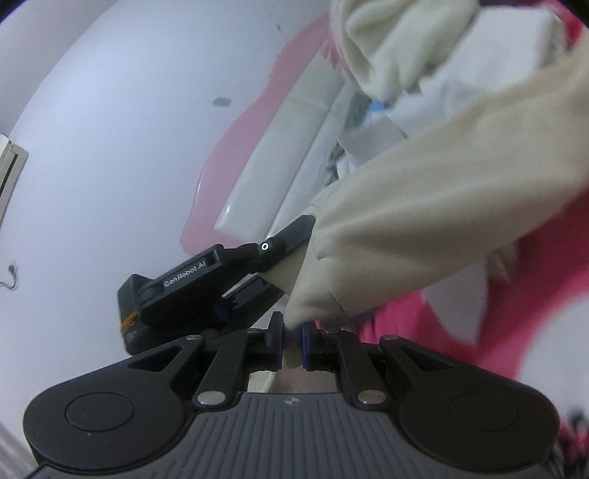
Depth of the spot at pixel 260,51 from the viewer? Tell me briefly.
From the lens, the spot at pixel 260,51 is about 110 cm away.
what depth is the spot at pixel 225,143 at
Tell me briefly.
The spot at pixel 225,143 lies at roughly 103 cm from the camera.
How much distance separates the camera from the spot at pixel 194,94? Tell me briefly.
Measured from the camera, the spot at pixel 194,94 is 107 cm away.
